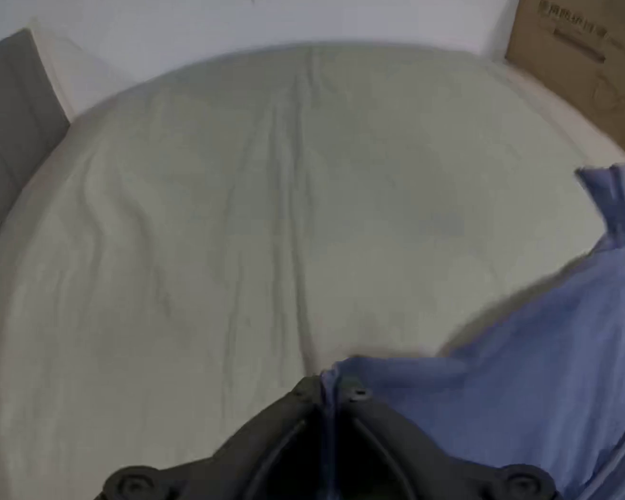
The point at (543, 272) appears at a camera distance of 6.7 inches.
Of the point at (392, 415) and the point at (490, 372), the one nearer the lens is the point at (392, 415).
The camera's distance to the point at (324, 154) is greater than its distance to the point at (320, 274) by 3.2 inches.
Measured from the camera, the point at (149, 107) is 16.8 inches away.
Judging by eye, the point at (265, 281) is 7.1 inches from the camera.
The distance separating the point at (324, 154) and the point at (543, 272) is roughly 9.1 inches.
The estimated distance from the point at (392, 415) to the point at (320, 274) is 4.7 inches.
